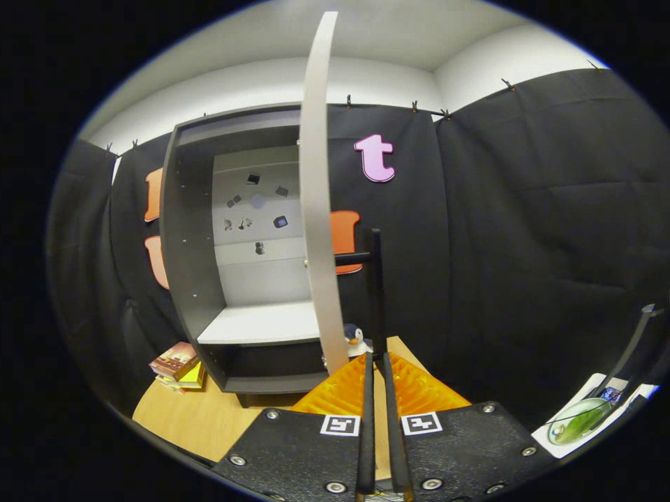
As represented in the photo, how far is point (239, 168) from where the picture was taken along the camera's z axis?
694 mm

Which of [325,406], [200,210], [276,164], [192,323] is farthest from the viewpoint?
[276,164]

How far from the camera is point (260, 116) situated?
42.8 cm

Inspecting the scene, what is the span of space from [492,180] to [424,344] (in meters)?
0.94

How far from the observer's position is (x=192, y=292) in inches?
19.44

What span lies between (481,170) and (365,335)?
39.68 inches

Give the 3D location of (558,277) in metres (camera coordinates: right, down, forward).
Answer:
(0.754, 0.098, 0.494)

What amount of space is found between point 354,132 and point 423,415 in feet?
3.47

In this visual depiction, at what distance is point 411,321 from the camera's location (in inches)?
37.70

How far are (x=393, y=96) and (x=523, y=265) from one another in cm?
118.3

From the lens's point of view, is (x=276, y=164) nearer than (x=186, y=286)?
No

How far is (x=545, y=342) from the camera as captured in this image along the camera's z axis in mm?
509

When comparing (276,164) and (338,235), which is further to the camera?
(338,235)

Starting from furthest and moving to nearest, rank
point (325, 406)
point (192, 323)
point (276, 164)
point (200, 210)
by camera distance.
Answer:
point (276, 164)
point (200, 210)
point (192, 323)
point (325, 406)

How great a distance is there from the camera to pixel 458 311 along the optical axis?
0.95 metres

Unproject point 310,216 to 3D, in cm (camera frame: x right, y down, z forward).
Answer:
(-1.4, -2.3, 13.1)

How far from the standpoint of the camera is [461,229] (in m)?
0.94

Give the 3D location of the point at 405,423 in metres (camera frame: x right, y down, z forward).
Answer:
(0.021, 0.071, 0.056)

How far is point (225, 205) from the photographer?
702 mm

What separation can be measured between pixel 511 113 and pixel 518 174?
0.34 m

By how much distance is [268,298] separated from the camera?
0.74 metres

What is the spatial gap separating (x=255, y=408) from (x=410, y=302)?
802 mm

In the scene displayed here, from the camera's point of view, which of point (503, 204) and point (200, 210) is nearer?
point (200, 210)
